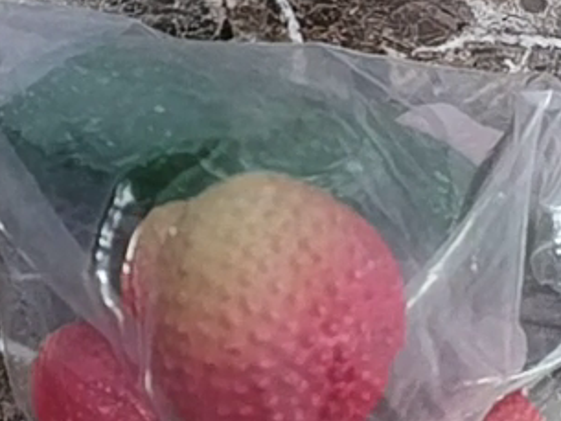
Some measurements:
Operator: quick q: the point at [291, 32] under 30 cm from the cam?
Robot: yep
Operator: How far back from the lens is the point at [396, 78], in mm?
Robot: It's roughly 211 mm from the lens.
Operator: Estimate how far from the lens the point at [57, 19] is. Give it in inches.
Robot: It's roughly 6.7 in from the lens.
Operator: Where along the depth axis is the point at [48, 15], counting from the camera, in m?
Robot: The depth is 0.170 m.
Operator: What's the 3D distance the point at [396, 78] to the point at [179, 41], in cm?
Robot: It's about 7.8 cm.
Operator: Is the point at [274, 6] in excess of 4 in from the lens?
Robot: yep
